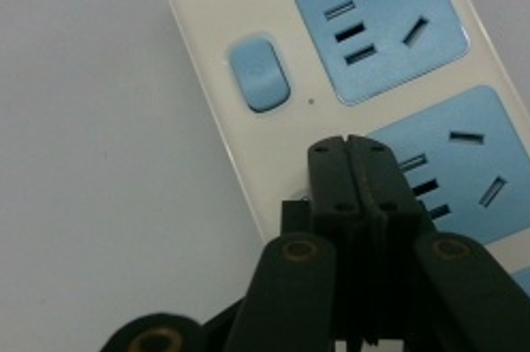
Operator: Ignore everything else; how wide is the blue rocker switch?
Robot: 1.1 cm
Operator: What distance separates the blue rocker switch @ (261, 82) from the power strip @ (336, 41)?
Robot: 2.1 cm
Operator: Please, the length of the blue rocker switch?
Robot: 1.8 cm
